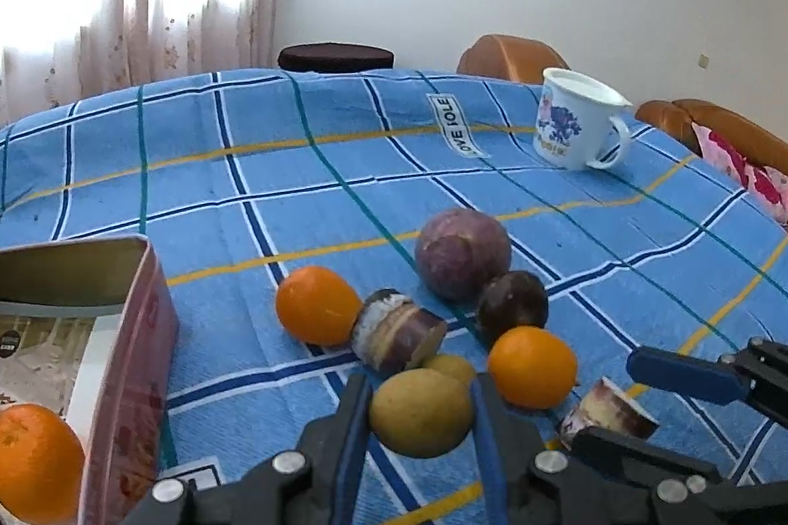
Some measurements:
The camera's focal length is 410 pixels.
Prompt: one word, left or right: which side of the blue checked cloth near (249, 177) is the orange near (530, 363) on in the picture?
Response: right

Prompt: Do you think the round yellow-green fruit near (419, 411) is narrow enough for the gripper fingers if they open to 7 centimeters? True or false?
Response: true

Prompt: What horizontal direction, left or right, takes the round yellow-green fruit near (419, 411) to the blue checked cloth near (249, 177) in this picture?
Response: left

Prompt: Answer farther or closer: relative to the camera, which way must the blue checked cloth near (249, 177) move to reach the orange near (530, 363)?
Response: closer

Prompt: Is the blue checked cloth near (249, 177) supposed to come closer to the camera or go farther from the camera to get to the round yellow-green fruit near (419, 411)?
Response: closer

